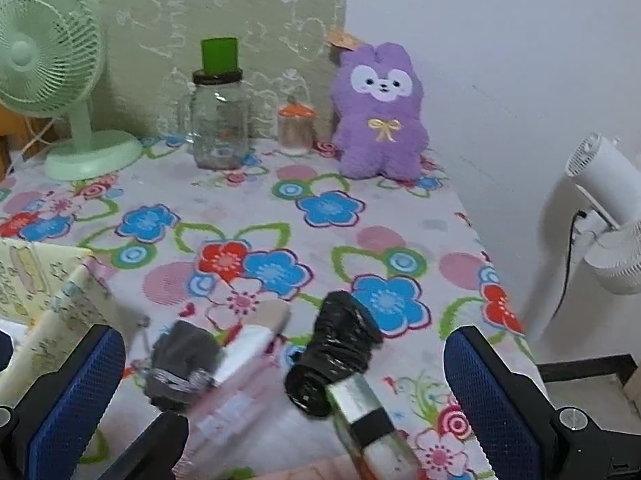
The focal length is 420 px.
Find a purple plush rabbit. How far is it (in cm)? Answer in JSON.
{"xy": [379, 111], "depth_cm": 56.0}
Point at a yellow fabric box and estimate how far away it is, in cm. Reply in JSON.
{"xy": [13, 272], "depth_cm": 27.8}
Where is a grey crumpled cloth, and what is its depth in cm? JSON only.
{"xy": [178, 363], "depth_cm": 25.4}
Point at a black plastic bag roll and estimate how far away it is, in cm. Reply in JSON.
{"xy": [334, 353], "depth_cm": 27.7}
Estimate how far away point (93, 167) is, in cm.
59.4
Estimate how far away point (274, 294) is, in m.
0.376
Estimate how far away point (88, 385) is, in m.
0.087
